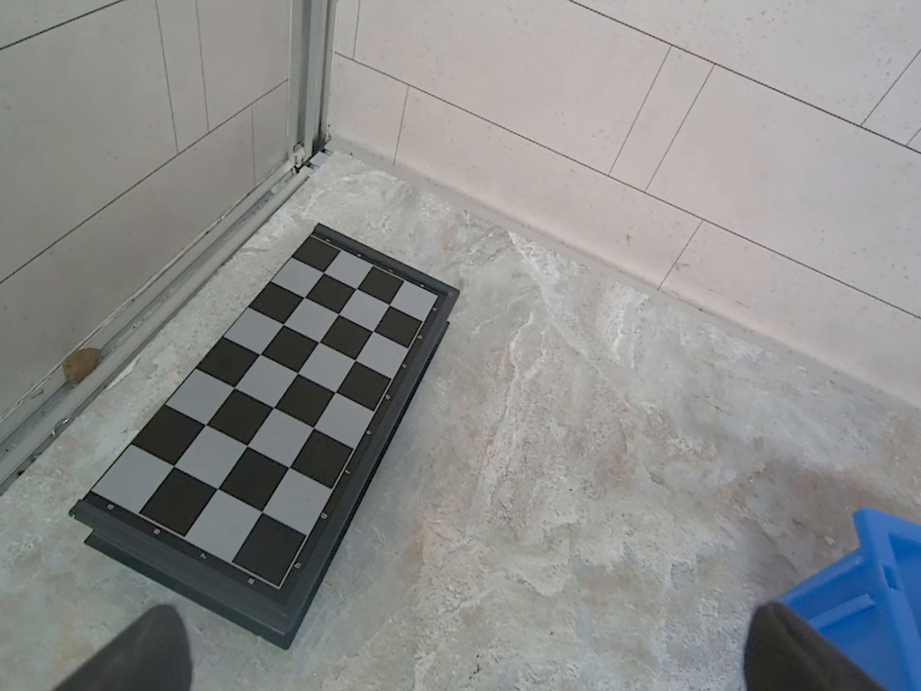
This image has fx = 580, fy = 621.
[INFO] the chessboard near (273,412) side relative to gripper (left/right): left
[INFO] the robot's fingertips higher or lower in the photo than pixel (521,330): lower
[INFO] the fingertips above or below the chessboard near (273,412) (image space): below
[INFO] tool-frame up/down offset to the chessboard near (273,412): down 0.129 meters
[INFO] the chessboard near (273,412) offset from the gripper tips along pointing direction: 0.208 meters
